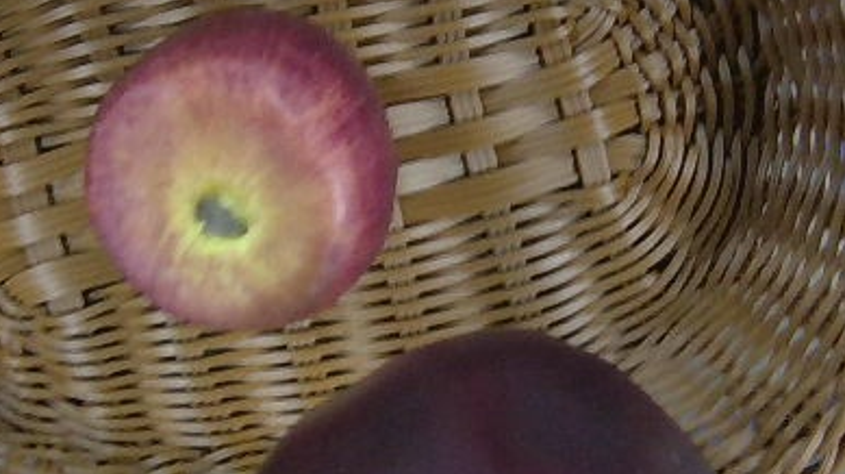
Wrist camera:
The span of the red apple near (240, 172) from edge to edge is 2.9 in.
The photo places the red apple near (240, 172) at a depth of 8.7 in.
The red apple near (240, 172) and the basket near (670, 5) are 5.4 in apart.
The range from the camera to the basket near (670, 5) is 11.2 in.
